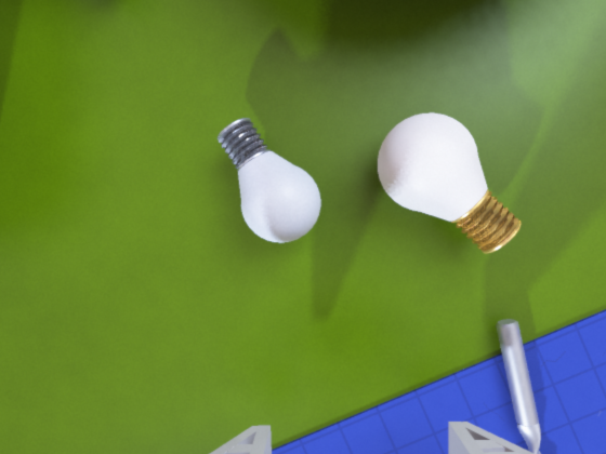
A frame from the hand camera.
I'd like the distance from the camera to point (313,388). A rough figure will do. Around 14 centimetres.
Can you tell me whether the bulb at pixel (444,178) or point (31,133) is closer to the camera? The bulb at pixel (444,178).
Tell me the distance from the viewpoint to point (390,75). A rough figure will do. Around 13 centimetres.
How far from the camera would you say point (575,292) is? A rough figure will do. Around 13 centimetres.
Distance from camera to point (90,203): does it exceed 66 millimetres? Yep.
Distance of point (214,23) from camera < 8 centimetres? Nope.
